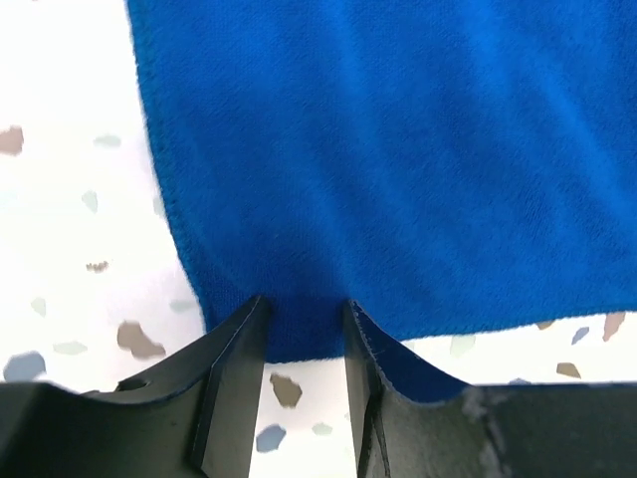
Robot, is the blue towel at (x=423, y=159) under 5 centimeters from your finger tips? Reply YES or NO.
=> NO
